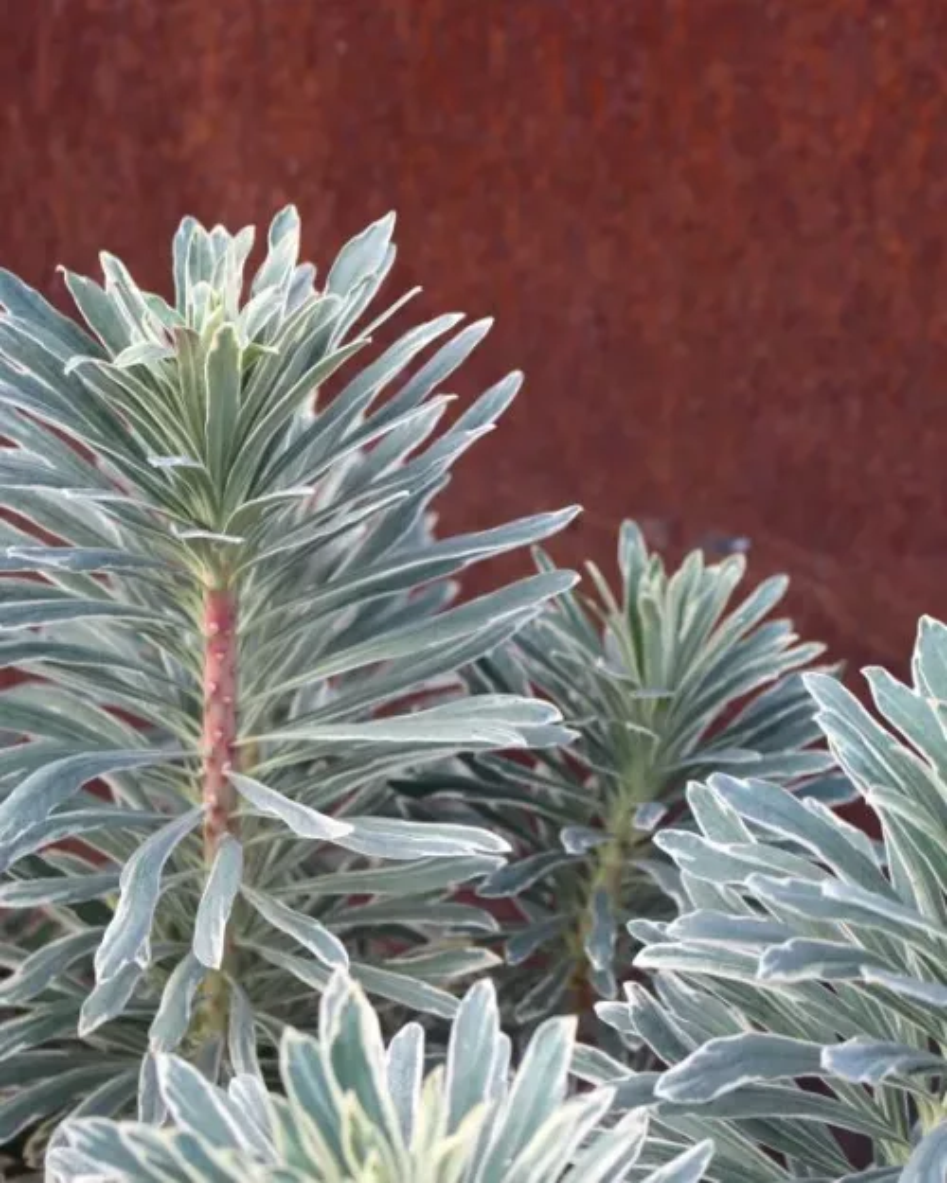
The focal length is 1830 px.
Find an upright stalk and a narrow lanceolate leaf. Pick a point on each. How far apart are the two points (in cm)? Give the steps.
Upright stalk: at (218, 765), depth: about 61.6 cm
Narrow lanceolate leaf: at (739, 1066), depth: about 50.8 cm
Offset in the image plane: about 17.6 cm
Depth offset = 61.6 - 50.8 = 10.8 cm
Total distance = sqrt(offset in the image plane^2 + depth offset^2) = sqrt(17.6^2 + 10.8^2) = 20.6 cm
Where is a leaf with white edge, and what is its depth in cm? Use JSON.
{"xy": [139, 898], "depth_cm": 54.5}
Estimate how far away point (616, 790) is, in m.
0.725
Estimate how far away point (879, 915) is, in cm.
50.1
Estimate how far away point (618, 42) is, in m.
0.883
